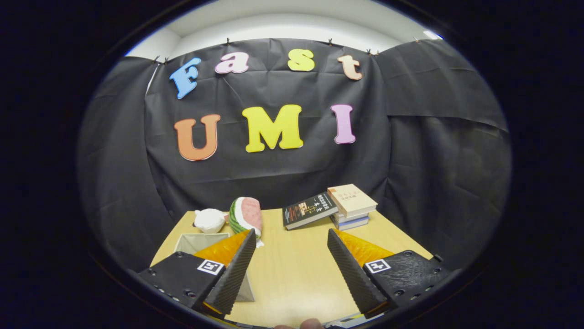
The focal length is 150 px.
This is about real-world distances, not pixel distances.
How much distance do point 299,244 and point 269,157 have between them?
58.1 cm

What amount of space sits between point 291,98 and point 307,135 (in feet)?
0.95

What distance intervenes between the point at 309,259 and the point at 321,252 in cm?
6.2

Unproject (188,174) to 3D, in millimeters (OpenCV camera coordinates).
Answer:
(-724, 54, 790)

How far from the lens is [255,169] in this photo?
87.4 cm

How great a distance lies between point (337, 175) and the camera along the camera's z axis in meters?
0.99

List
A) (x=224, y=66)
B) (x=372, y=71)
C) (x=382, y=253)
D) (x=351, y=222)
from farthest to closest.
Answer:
1. (x=372, y=71)
2. (x=224, y=66)
3. (x=351, y=222)
4. (x=382, y=253)

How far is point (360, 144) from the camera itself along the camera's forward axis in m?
0.97

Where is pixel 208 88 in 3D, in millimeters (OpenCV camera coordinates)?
(-576, -591, 700)

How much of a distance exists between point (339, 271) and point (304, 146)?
0.78m

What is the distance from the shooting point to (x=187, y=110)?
70.6 centimetres

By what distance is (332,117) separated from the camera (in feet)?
2.91

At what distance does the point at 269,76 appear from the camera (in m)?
0.75

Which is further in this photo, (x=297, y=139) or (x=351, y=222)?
(x=297, y=139)

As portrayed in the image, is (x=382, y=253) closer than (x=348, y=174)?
Yes

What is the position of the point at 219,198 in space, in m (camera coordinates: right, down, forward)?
(-0.511, 0.234, 0.862)

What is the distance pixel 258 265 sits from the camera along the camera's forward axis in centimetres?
40.8

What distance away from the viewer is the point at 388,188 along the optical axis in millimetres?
1039

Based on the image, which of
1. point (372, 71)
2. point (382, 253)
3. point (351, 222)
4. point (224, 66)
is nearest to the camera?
point (382, 253)

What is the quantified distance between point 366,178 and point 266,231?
2.707ft

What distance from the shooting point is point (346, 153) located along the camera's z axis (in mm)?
964

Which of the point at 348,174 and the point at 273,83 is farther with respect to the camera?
the point at 348,174

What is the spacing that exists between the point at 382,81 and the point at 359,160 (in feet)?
2.69
